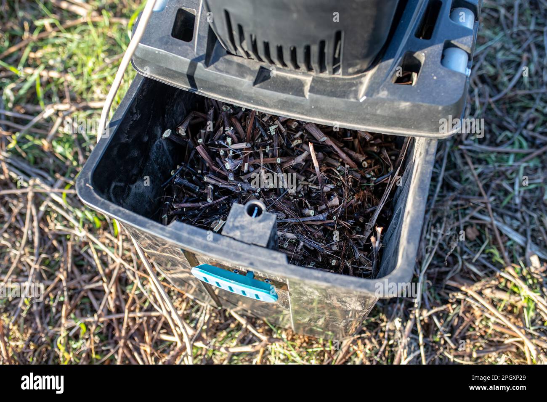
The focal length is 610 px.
### Teleop here, how wide is the ventilation slot at x=337, y=53 so I can set the jaws?
0.8 centimetres

### What's the span of the teal plastic latch at x=236, y=282 along its longest direction?
[a] 4.9 centimetres
[b] 10.4 centimetres
b

### Checking: how far is the teal plastic latch at x=236, y=282 from my camera right now?
[a] 71.1 centimetres
[b] 39.7 centimetres
a

### distance camera the ventilation slot at x=337, y=53
[a] 31.6 centimetres
[b] 317.9 centimetres
[c] 68.2 centimetres
[d] 147.2 centimetres
c

